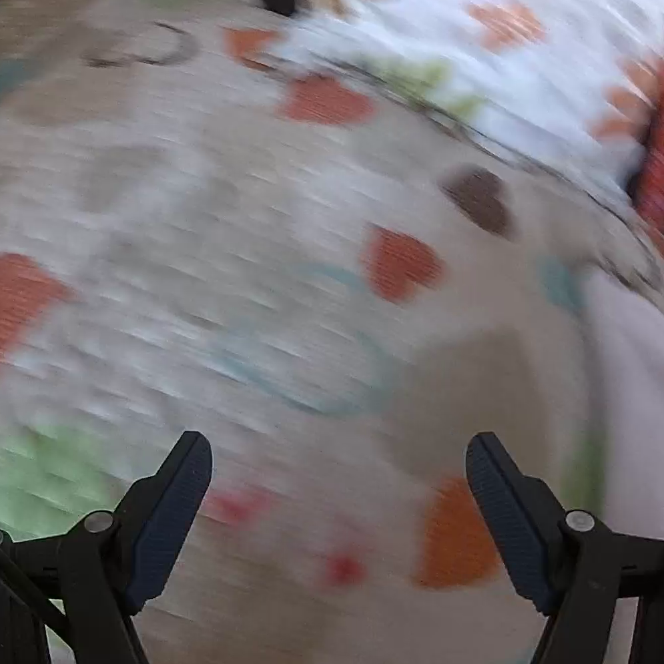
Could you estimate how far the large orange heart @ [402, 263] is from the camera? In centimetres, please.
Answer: ~26.4 centimetres
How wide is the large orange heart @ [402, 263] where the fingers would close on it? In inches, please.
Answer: ~2.0 inches
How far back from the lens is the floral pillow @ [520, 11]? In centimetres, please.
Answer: ~27.6 centimetres
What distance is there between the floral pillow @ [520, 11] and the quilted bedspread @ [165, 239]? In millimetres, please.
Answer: ~376 millimetres
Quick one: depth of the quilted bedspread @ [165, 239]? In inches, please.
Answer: ~8.5 inches
